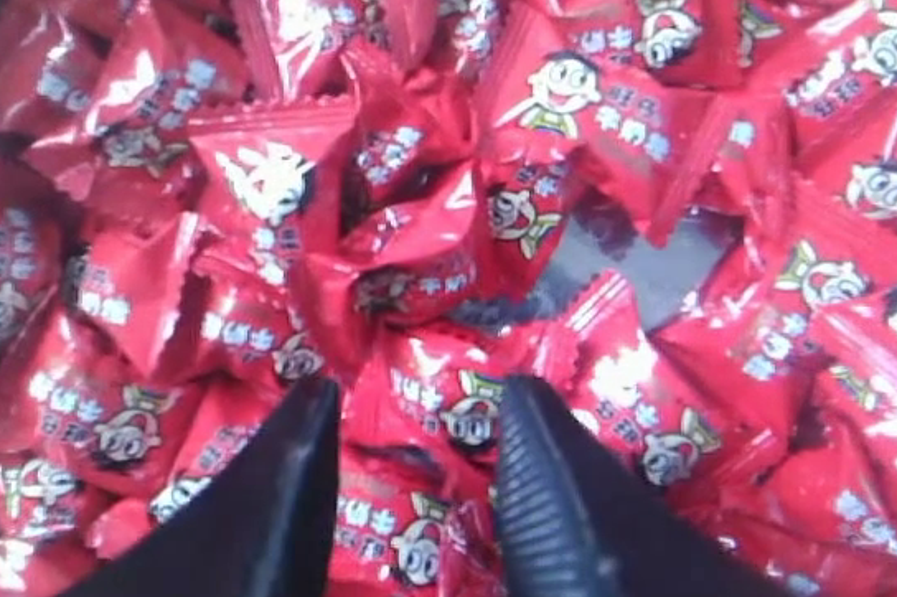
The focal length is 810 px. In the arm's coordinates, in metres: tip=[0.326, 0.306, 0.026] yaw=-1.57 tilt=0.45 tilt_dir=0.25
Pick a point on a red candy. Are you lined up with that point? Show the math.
Red candy: pixel (0, 235)
Where the gripper would land: (433, 407)
Offset right in the image ≈ -0.078 m
Offset up in the image ≈ 0.029 m
Image right, in the arm's axes = (cos(yaw), sin(yaw)) = (cos(-1.57), sin(-1.57)) = (0.001, -1.000)
Image up, in the arm's axes = (-sin(yaw), cos(yaw)) = (1.000, 0.001)
Move = offset right × image right + offset up × image up = -0.078 × (0.001, -1.000) + 0.029 × (1.000, 0.001) = (0.029, 0.078) m
Goal = tip + move = (0.326, 0.306) + (0.029, 0.078) = (0.355, 0.384) m
Distance to move = √(0.029² + 0.078²) = 0.083 m
Lined up (within 0.02 m)? 0.083 ≥ 0.02, so no
